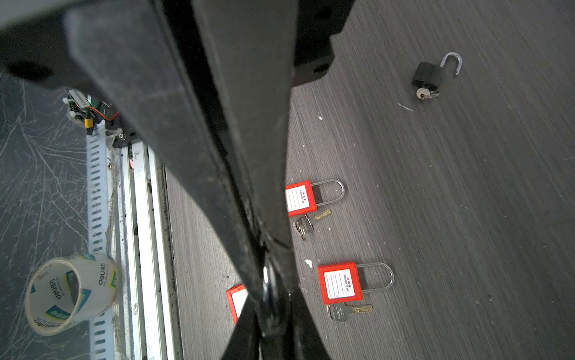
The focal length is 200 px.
Operator: Which direction and how far sideways to align the fingertips with the key near <340, 310>? Use a full sentence.
Robot: Measured left/right from the fingertips, the key near <340, 310> sits 8.3 cm right.
Operator: State the distance between the gripper fingertips and the padlock near <428, 75>. Use a full sentence.
Robot: Right now, the padlock near <428, 75> is 33.5 cm from the gripper tips.
Operator: how far do I still have to push forward to be even with the key near <340, 310>
Use a full sentence.
Robot: The forward distance from the fingertips along the tool axis to the key near <340, 310> is 9.2 cm.
